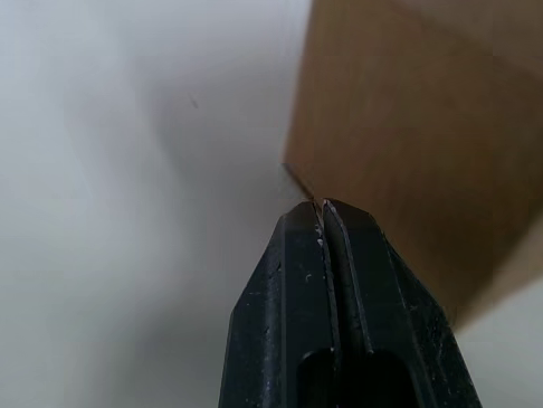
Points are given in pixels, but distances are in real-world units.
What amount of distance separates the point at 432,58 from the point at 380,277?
0.037 metres

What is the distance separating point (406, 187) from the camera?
87 millimetres

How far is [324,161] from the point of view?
4.14 inches

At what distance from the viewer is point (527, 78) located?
0.060 meters

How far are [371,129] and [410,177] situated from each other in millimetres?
12

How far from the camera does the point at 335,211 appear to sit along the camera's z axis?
77mm

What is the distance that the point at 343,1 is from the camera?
0.263 feet

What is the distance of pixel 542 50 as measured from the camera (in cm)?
5.8

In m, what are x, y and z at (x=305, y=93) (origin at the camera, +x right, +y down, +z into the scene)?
(0.008, -0.026, 0.100)

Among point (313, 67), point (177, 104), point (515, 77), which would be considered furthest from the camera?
point (177, 104)

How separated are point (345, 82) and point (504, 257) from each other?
1.74 inches

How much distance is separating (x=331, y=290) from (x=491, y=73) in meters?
0.041

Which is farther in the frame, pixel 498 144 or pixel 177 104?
pixel 177 104

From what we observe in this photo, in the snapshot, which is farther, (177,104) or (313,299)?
(177,104)

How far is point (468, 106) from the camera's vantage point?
2.76 inches

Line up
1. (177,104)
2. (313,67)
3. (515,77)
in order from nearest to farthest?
(515,77) → (313,67) → (177,104)

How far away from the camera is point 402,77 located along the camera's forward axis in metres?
0.077

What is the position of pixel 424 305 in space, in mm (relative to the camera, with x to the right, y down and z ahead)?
(22, 15, 64)

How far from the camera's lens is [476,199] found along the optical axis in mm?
76

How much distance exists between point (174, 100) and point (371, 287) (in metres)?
0.097

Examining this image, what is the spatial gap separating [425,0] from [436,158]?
27 mm

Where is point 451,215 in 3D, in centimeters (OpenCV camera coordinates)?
(3.3, 0.2, 8.1)

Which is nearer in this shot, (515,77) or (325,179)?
(515,77)
